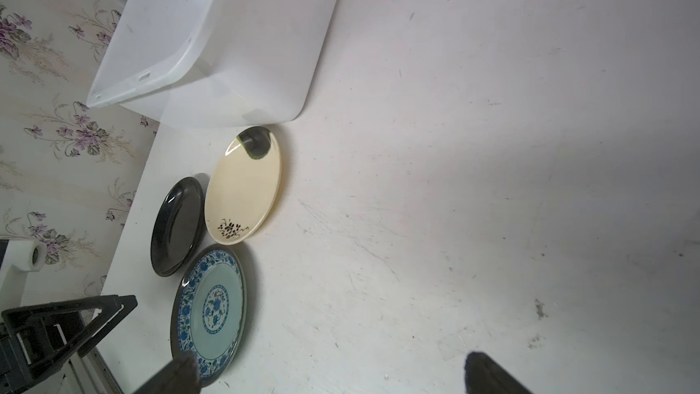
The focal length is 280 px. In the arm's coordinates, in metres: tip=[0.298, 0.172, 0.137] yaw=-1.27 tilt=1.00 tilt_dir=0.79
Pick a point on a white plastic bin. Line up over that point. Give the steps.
White plastic bin: at (213, 53)
Where the gripper would land: (435, 342)
Gap right in the image ≈ -0.124 m
Gap up in the image ≈ 0.218 m
Image right, in the arm's axes = (cos(yaw), sin(yaw)) = (cos(-1.27), sin(-1.27)) = (0.296, -0.955)
Image up, in the arm's axes = (-sin(yaw), cos(yaw)) = (0.955, 0.296)
Move = gap right × image right + gap up × image up = -0.124 × (0.296, -0.955) + 0.218 × (0.955, 0.296) = (0.171, 0.183) m
Target = tip + move = (0.298, 0.172) + (0.171, 0.183) = (0.469, 0.355) m
Length of the move = √(0.171² + 0.183²) = 0.250 m
Lined up to begin with (within 0.02 m)? 0.250 ≥ 0.02, so no
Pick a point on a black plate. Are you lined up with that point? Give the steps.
Black plate: at (180, 224)
Where the gripper would land: (435, 342)
Gap right in the image ≈ -0.389 m
Gap up in the image ≈ 0.153 m
Image right, in the arm's axes = (cos(yaw), sin(yaw)) = (cos(-1.27), sin(-1.27)) = (0.296, -0.955)
Image up, in the arm's axes = (-sin(yaw), cos(yaw)) = (0.955, 0.296)
Move = gap right × image right + gap up × image up = -0.389 × (0.296, -0.955) + 0.153 × (0.955, 0.296) = (0.031, 0.417) m
Target = tip + move = (0.298, 0.172) + (0.031, 0.417) = (0.329, 0.589) m
Length of the move = √(0.031² + 0.417²) = 0.418 m
Lined up (within 0.02 m)? 0.418 ≥ 0.02, so no
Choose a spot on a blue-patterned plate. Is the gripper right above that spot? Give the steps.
Blue-patterned plate: at (210, 305)
Where the gripper would land: (435, 342)
Gap right in the image ≈ -0.278 m
Gap up in the image ≈ 0.032 m
Image right, in the arm's axes = (cos(yaw), sin(yaw)) = (cos(-1.27), sin(-1.27)) = (0.296, -0.955)
Image up, in the arm's axes = (-sin(yaw), cos(yaw)) = (0.955, 0.296)
Move = gap right × image right + gap up × image up = -0.278 × (0.296, -0.955) + 0.032 × (0.955, 0.296) = (-0.052, 0.275) m
Target = tip + move = (0.298, 0.172) + (-0.052, 0.275) = (0.246, 0.447) m
Length of the move = √((-0.052)² + 0.275²) = 0.280 m
Lined up (within 0.02 m)? 0.280 ≥ 0.02, so no
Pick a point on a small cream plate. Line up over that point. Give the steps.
Small cream plate: at (245, 178)
Where the gripper would land: (435, 342)
Gap right in the image ≈ -0.229 m
Gap up in the image ≈ 0.186 m
Image right, in the arm's axes = (cos(yaw), sin(yaw)) = (cos(-1.27), sin(-1.27)) = (0.296, -0.955)
Image up, in the arm's axes = (-sin(yaw), cos(yaw)) = (0.955, 0.296)
Move = gap right × image right + gap up × image up = -0.229 × (0.296, -0.955) + 0.186 × (0.955, 0.296) = (0.110, 0.274) m
Target = tip + move = (0.298, 0.172) + (0.110, 0.274) = (0.408, 0.446) m
Length of the move = √(0.110² + 0.274²) = 0.295 m
Lined up to begin with (within 0.02 m)? 0.295 ≥ 0.02, so no
